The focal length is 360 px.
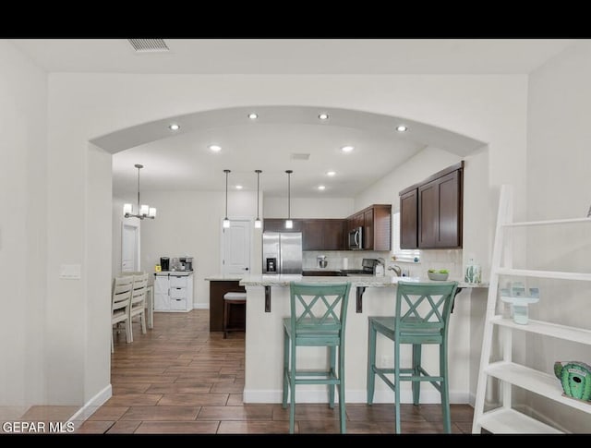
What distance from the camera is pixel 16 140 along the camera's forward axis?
247cm

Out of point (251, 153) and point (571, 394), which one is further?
point (251, 153)

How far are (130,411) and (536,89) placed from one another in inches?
160

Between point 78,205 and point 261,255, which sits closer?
point 78,205

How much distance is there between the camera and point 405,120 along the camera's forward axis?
2.89m

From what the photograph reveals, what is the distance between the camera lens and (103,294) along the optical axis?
3092mm

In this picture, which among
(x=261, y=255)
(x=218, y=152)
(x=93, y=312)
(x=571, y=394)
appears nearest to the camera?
(x=571, y=394)

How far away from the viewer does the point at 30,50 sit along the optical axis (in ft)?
8.17

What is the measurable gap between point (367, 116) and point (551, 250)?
1.66m

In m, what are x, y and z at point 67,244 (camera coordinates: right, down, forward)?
(-1.76, 0.16, 2.80)

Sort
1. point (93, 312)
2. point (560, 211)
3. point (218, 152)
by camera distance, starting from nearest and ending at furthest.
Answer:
1. point (560, 211)
2. point (93, 312)
3. point (218, 152)

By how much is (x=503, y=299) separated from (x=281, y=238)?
5.80 m

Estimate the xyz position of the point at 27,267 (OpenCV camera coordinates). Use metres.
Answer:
(-1.89, 0.31, 2.55)

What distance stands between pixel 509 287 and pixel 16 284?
338 centimetres

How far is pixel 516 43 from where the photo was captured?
240 centimetres

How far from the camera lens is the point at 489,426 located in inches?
91.7

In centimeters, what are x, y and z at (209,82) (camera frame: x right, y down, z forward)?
(-68, -112, 287)

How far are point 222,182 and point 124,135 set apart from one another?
415 cm

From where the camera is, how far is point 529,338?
2.76 m

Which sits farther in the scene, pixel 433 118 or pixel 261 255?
pixel 261 255

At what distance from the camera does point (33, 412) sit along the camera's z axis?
2.32 meters

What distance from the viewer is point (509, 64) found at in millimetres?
2701

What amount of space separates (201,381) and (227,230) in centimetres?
476
